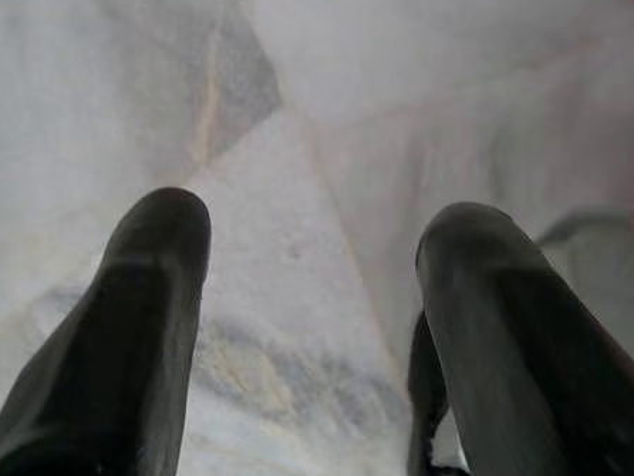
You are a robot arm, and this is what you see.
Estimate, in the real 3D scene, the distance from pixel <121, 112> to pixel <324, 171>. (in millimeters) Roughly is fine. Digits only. 235
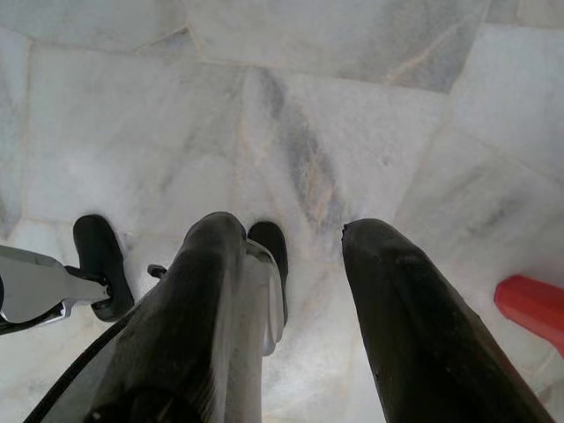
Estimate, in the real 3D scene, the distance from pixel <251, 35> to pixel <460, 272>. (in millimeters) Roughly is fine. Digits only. 560
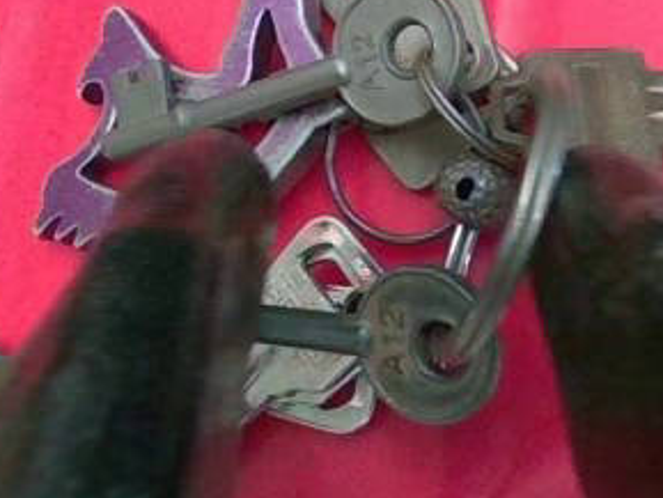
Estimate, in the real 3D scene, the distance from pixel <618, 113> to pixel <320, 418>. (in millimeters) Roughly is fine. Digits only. 56
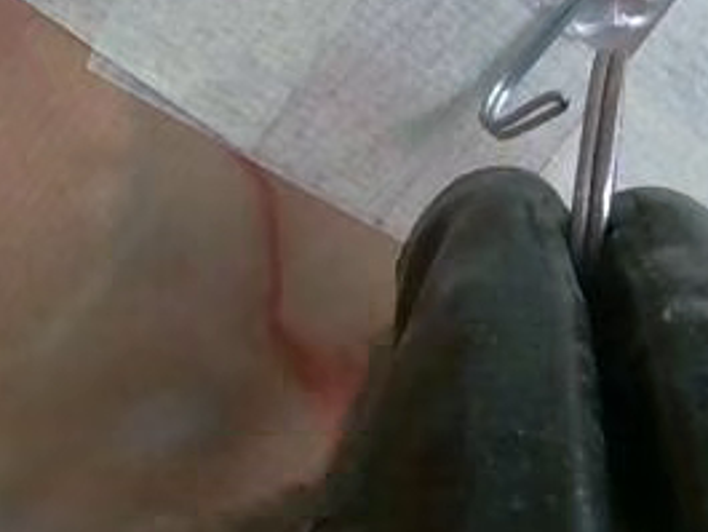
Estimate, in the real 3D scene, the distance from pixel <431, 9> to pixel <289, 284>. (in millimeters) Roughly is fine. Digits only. 40
